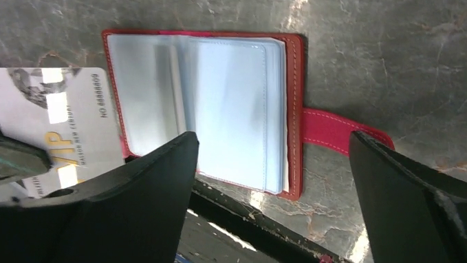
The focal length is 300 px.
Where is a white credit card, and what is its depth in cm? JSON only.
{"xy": [55, 113], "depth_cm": 15.0}
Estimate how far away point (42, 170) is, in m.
0.158
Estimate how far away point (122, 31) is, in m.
0.214
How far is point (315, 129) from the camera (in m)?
0.172
